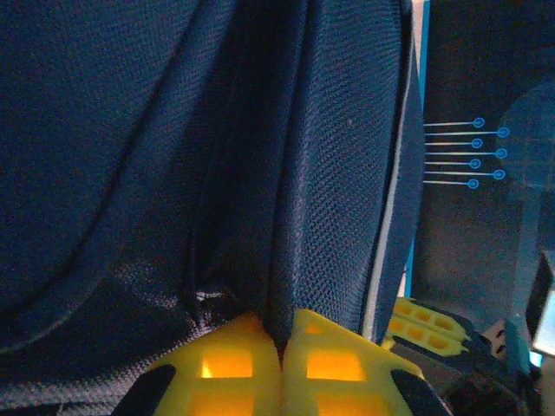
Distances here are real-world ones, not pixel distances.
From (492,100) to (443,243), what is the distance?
276mm

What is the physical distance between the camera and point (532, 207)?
572 millimetres

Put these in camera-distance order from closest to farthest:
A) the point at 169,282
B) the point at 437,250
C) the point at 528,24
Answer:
the point at 169,282, the point at 528,24, the point at 437,250

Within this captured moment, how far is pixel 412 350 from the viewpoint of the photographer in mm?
175

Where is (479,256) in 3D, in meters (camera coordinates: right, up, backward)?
(0.381, -0.091, -0.629)

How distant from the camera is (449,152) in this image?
643 mm

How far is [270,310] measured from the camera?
7.7 centimetres

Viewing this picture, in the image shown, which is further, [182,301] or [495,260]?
[495,260]

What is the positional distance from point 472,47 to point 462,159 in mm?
200

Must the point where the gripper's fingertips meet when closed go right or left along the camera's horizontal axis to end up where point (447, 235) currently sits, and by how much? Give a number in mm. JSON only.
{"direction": "right", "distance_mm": 334}

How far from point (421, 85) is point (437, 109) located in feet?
0.20

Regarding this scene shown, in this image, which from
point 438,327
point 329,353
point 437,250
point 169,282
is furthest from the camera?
point 437,250

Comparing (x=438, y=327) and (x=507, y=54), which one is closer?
(x=438, y=327)

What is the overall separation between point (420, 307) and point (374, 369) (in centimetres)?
16.8

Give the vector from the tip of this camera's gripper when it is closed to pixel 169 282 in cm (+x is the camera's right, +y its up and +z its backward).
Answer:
(-3.1, 1.3, -0.1)

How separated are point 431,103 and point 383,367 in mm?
696

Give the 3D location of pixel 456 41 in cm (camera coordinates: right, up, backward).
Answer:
(33.1, 30.7, -61.7)

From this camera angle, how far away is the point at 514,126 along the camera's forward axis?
0.58 metres

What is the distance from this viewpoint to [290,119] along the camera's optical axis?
80 mm

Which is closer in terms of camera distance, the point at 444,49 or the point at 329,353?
the point at 329,353

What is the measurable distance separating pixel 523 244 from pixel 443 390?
0.54 metres

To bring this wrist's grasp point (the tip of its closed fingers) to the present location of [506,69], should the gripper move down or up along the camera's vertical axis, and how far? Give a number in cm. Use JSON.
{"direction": "up", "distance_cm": 27.2}

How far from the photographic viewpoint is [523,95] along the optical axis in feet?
1.85

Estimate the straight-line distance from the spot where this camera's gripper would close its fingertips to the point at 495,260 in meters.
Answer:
0.66

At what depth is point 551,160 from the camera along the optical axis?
1.809 ft

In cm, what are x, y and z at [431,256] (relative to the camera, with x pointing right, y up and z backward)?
(31.4, -10.1, -68.5)

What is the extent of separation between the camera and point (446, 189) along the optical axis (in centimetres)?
65.4
